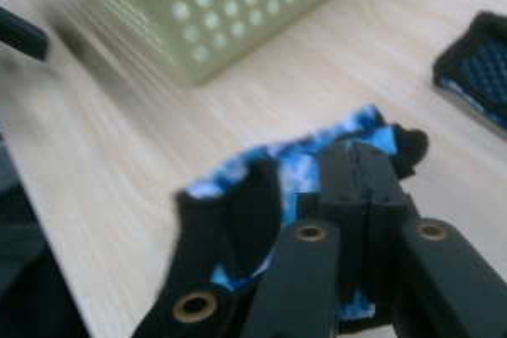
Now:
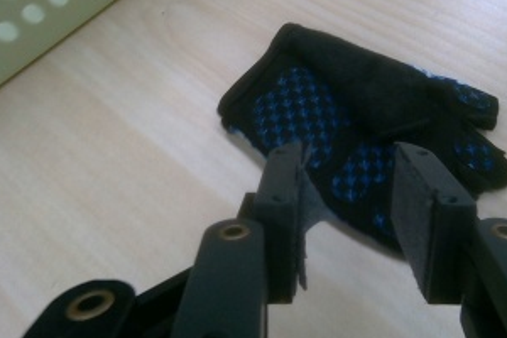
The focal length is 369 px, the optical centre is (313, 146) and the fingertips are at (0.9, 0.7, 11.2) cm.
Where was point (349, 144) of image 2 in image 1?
out of view
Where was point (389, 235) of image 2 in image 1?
out of view
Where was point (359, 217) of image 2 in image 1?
out of view
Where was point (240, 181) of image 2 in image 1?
[450, 121]
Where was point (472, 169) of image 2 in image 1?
out of view
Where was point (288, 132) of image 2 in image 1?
[494, 84]
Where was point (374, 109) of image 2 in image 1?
out of view
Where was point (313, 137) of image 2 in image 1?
out of view
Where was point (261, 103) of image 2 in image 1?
[468, 64]
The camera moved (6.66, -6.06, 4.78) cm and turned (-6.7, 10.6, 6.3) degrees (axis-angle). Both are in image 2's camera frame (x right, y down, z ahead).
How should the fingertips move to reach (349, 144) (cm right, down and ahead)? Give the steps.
Same point in image 1: out of view, so can't triangulate
Estimated depth ≈ 16.1 cm
Right of the camera = (x - centre x) × depth / focal length = (349 - 313) × 16.1 / 369 = 1.6 cm
Down from the camera = (y - centre y) × depth / focal length = (144 - 146) × 16.1 / 369 = -0.1 cm
Offset = (right, down, depth) - fingertips = (1.6, -0.1, 16.1) - (0.9, 0.7, 11.2) = (0.7, -0.8, 4.9) cm
Between the fingers? no
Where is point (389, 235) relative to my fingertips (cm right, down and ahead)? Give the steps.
Same point in image 1: out of view, so can't triangulate
Estimated depth ≈ 14.3 cm
Right of the camera = (x - centre x) × depth / focal length = (389 - 313) × 14.3 / 369 = 2.9 cm
Down from the camera = (y - centre y) × depth / focal length = (235 - 146) × 14.3 / 369 = 3.4 cm
Offset = (right, down, depth) - fingertips = (2.9, 3.4, 14.3) - (0.9, 0.7, 11.2) = (2.0, 2.7, 3.1) cm
Between the fingers? no
